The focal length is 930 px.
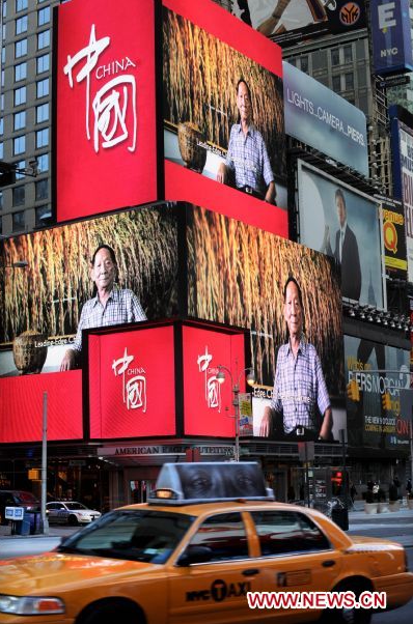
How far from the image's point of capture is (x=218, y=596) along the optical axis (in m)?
8.90

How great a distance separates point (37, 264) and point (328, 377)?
23.2 meters

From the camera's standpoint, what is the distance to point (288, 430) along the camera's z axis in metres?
65.1

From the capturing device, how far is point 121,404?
189ft

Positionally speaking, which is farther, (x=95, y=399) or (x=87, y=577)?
(x=95, y=399)

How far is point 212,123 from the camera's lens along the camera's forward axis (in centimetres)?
6494

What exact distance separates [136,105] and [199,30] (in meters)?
8.19

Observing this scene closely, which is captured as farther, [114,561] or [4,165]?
[4,165]

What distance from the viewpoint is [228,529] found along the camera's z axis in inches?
365

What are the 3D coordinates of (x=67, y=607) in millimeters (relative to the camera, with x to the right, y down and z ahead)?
(-1187, 2539, 7999)

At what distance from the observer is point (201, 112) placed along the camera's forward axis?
211 feet

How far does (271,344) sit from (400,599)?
5334cm

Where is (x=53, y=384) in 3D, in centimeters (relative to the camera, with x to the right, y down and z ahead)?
(-1008, 475, 6143)

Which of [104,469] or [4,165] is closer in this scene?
[4,165]

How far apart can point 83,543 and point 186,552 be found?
1240 mm

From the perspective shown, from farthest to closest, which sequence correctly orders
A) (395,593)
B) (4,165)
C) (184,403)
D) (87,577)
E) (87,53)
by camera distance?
(87,53), (184,403), (4,165), (395,593), (87,577)

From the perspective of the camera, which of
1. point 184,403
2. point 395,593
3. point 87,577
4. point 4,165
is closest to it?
point 87,577

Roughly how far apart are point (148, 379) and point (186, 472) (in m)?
46.5

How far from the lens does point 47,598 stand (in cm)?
794

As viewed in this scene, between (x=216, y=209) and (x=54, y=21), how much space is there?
18.6 metres

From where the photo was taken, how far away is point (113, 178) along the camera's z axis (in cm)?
6241

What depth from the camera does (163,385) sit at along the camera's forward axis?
55529mm

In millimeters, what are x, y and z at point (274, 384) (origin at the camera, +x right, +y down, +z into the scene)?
(4679, 4965, 64247)
